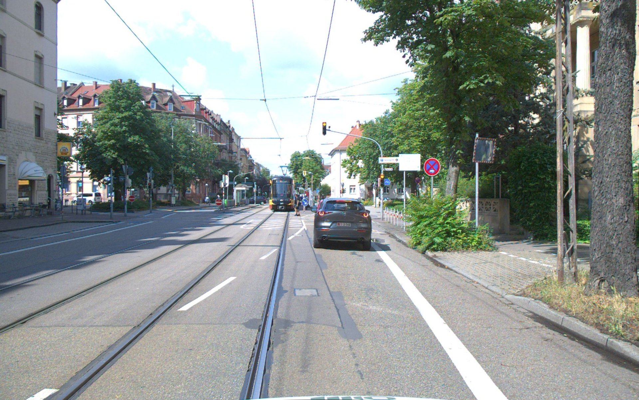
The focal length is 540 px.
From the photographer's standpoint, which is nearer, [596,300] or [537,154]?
[596,300]

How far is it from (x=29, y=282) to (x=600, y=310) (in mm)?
9312

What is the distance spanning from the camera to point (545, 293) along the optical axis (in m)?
8.37

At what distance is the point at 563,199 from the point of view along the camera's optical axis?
28.7 feet

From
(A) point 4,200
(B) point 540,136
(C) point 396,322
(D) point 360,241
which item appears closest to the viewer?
(C) point 396,322

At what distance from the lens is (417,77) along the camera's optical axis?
56.9 ft

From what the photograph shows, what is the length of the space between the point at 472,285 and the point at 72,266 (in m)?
8.57

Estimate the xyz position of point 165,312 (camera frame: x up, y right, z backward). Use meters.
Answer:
(-1.49, -2.14, -7.24)

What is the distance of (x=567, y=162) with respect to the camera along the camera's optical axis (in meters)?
8.77

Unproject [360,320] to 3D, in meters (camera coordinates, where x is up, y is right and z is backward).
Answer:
(-1.50, 0.46, -6.83)

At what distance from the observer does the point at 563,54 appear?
346 inches

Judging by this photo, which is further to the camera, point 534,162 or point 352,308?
point 534,162

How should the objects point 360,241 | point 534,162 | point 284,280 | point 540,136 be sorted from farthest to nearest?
1. point 540,136
2. point 534,162
3. point 360,241
4. point 284,280

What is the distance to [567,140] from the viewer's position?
8.77 m

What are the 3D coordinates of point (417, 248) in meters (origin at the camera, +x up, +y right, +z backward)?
(-1.59, 2.99, -17.33)

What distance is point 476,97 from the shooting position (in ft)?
64.0

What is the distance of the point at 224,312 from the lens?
23.5 feet

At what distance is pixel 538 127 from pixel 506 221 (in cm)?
528

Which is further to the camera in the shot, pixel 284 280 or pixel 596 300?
pixel 284 280

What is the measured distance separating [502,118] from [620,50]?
14.5m

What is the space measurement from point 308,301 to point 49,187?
1467 inches

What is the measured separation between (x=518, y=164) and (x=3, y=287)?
622 inches

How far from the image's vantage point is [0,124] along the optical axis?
32.8 m
